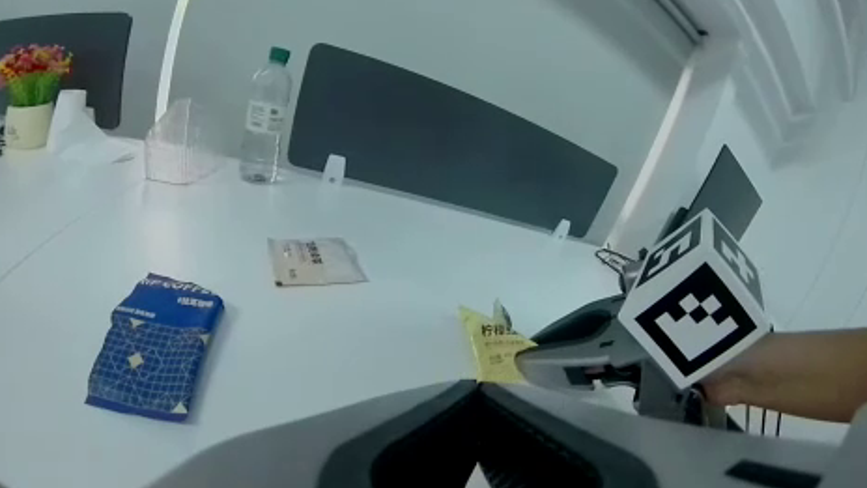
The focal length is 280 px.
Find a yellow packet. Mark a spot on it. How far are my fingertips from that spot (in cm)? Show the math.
Where the fingertips would meet: pixel (495, 377), depth ≈ 11.0 cm
Yellow packet: pixel (490, 337), depth ≈ 25.5 cm
Forward = object depth - fingertip depth = 25.5 - 11.0 = 14.5 cm
Right of the fingertips ≈ 0.5 cm
Down from the fingertips ≈ 3.0 cm
Straight-line distance = √(forward² + right² + down²) = √(14.5² + 0.5² + 3.0²) = 14.8 cm
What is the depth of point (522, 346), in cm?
25.3
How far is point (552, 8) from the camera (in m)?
0.723
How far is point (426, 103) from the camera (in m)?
0.512
